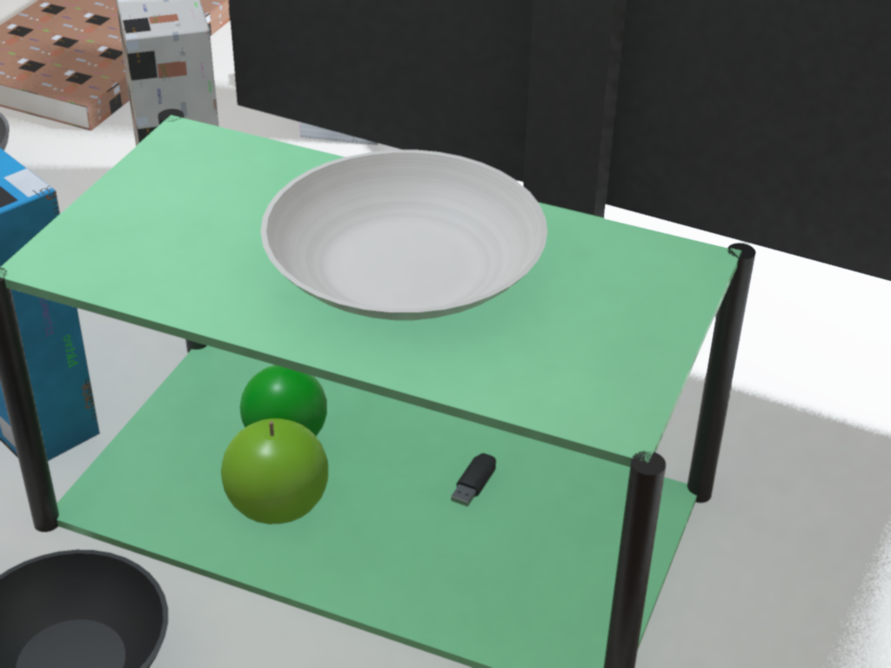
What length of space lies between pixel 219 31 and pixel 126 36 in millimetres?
392

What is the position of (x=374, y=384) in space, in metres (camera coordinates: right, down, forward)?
(-0.035, 0.025, 0.722)

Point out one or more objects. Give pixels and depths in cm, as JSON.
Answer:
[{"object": "monitor", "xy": [612, 103], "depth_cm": 98.3}, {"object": "bowl", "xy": [404, 233], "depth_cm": 81.7}]

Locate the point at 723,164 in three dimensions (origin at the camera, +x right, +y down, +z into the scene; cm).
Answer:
(18.9, -11.5, 98.2)

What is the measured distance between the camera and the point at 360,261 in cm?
79.6

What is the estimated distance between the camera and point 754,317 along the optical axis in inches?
42.64

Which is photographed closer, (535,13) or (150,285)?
(150,285)

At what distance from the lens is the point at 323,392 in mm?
940

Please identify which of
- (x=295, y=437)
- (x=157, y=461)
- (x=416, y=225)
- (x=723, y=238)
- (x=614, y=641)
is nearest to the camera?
(x=614, y=641)

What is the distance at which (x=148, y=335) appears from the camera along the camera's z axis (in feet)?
3.46

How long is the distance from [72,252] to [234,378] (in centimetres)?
22.7

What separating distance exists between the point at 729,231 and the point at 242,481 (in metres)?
0.39

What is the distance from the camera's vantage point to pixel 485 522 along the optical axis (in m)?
0.91

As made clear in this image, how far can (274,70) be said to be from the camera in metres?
1.11

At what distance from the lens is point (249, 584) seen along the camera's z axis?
33.99 inches

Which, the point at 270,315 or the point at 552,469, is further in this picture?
the point at 552,469

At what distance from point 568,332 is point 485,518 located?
7.70 inches

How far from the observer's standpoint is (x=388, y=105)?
3.542 feet
